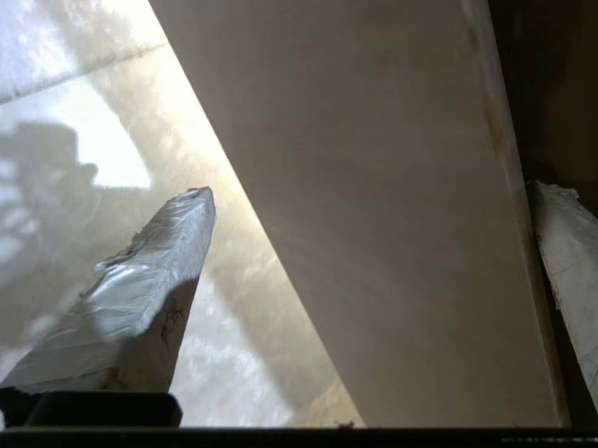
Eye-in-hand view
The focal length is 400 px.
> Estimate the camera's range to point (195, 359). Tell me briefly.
That's 526 mm.
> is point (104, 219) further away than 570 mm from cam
No
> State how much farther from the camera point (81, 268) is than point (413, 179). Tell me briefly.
My estimate is 326 mm.
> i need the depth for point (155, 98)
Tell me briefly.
I'd say 436 mm.
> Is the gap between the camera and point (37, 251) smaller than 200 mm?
No
